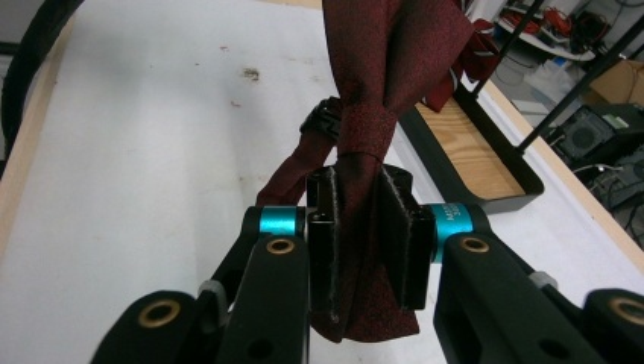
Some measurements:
Q: What's the range from the camera to the spot at pixel (380,81)?
A: 5.0 cm B: 9.3 cm
A: B
Q: In the actual world, the spot at pixel (192,166) is how far from the spot at pixel (552,346)?
A: 7.7 cm B: 14.1 cm C: 25.7 cm D: 46.8 cm
A: C
Q: Distance, the spot at pixel (337,325) to the spot at pixel (268,167)?
A: 9.2 cm B: 20.0 cm C: 13.6 cm D: 6.3 cm
A: B
Q: Kindly provide the distance between the spot at pixel (345,316) and the spot at pixel (380,81).
A: 22.8 cm B: 6.7 cm C: 3.6 cm D: 12.3 cm
A: B
Q: The spot at pixel (345,316) or the spot at pixel (192,166), which one's closer?
A: the spot at pixel (345,316) B: the spot at pixel (192,166)
A: A
Q: Determine whether the spot at pixel (536,75) is positioned at a distance of less than 400 cm from the camera.
A: Yes B: No
A: A
